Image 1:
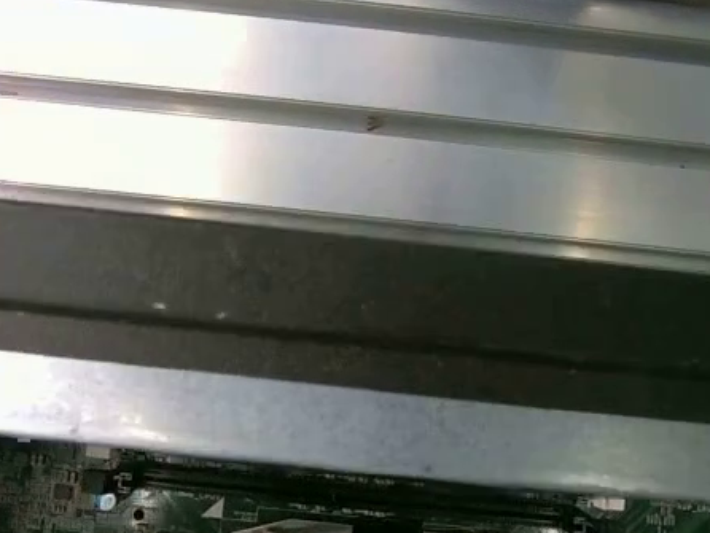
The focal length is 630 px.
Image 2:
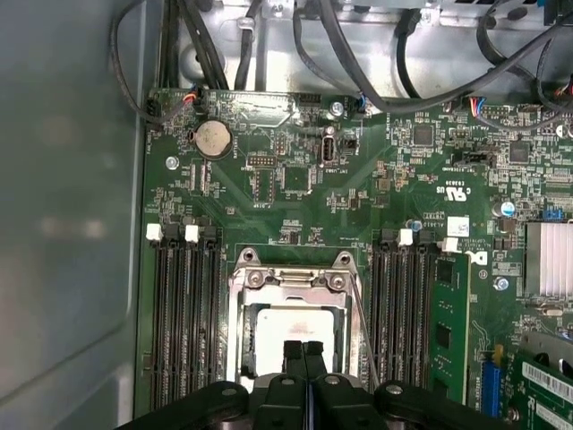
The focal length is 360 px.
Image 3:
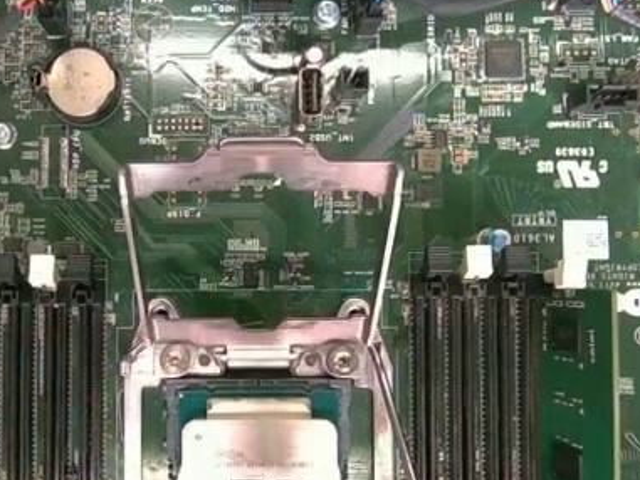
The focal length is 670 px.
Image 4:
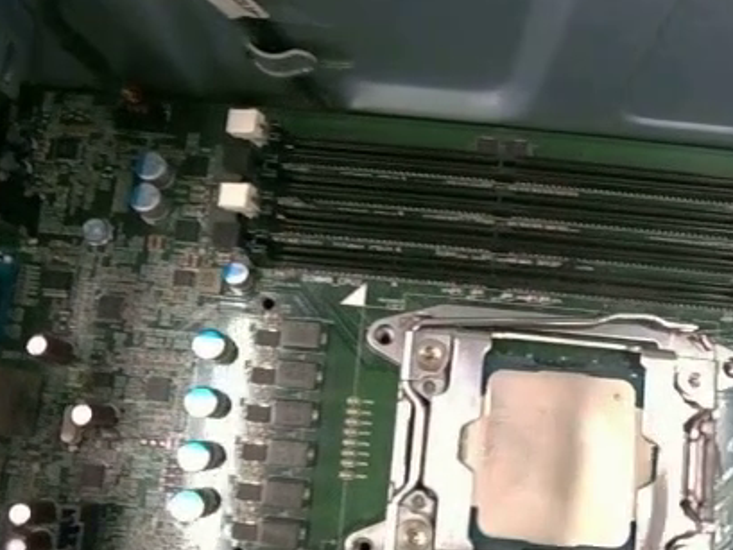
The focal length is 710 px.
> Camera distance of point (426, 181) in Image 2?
0.208 meters, roughly.
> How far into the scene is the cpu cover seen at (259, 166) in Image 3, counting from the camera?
About 0.187 meters.
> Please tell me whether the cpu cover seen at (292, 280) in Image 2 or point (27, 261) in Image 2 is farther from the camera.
The cpu cover seen at (292, 280) in Image 2 is farther.
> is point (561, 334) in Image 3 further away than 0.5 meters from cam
No
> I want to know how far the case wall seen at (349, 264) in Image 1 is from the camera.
0.050 meters.
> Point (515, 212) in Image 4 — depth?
I'd say 0.195 meters.
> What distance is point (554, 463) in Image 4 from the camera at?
Estimated at 0.173 meters.
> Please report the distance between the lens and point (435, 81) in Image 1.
About 0.236 meters.
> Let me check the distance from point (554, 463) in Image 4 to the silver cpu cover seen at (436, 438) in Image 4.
That's roughly 0.031 meters.
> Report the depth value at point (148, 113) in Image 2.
It's 0.199 meters away.
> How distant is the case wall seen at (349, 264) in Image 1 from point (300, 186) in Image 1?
roughly 0.183 meters
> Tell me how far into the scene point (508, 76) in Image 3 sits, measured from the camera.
Somewhere near 0.203 meters.
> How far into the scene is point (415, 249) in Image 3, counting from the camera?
The camera is 0.196 meters from point (415, 249) in Image 3.
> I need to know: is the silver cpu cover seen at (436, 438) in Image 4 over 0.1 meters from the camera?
Yes
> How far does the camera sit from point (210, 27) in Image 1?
That's 0.234 meters.
